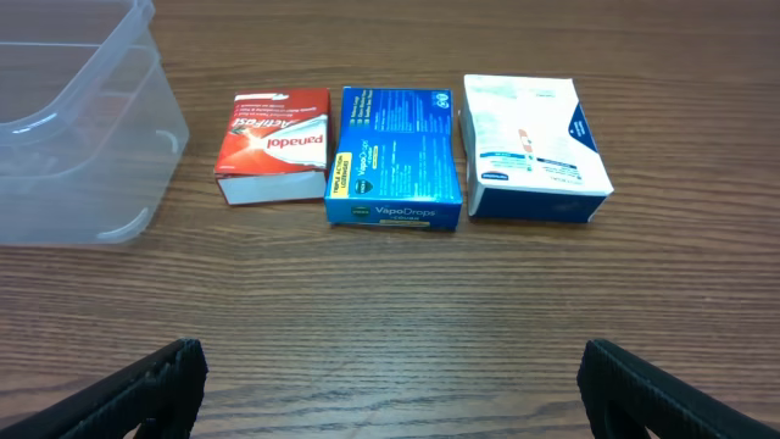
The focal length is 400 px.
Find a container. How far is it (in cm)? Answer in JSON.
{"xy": [95, 134], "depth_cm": 19.8}
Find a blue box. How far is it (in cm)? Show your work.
Location: (394, 187)
Endpoints: (335, 156), (452, 159)
Span in the image = √((452 − 335)² + (159 − 156)²) = 117 px
Physical span ≈ 7.4 cm
Depth = focal length × physical span ÷ span in the image = 400 × 7.4 ÷ 117 = 25.3 cm
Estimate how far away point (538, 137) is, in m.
0.257
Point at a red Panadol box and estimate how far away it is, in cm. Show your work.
Location: (272, 162)
Endpoints: (222, 146), (327, 146)
Span in the image = 327 − 222 = 105 px
Physical span ≈ 6.8 cm
Depth = focal length × physical span ÷ span in the image = 400 × 6.8 ÷ 105 = 25.9 cm
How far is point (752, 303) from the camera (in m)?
0.225
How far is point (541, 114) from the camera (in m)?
0.273
